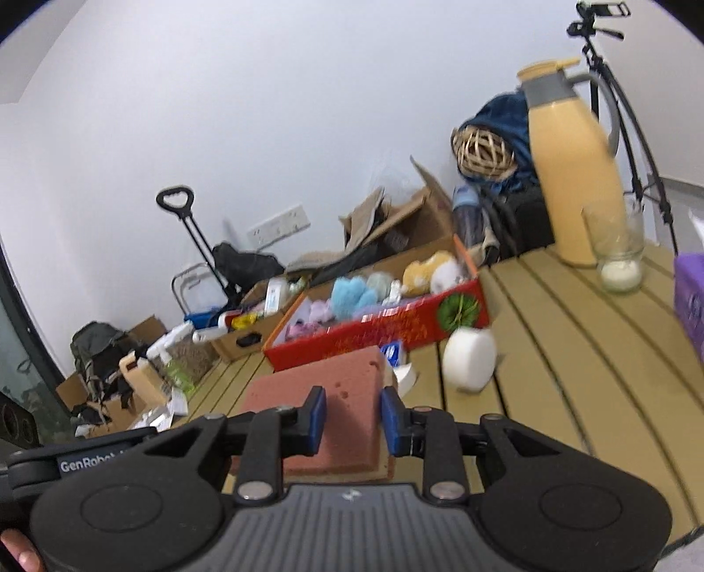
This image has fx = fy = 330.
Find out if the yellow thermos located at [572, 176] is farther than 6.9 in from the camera yes
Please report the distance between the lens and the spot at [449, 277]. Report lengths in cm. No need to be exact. The camera is 49 cm from the spot at [449, 277].
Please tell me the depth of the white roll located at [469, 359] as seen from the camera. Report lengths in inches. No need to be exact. Approximately 12 in.
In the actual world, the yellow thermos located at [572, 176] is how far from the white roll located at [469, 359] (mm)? approx 314 mm
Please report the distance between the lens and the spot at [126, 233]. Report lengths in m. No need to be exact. Its depth is about 1.31 m.
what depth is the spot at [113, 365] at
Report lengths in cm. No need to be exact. Depth: 137 cm.
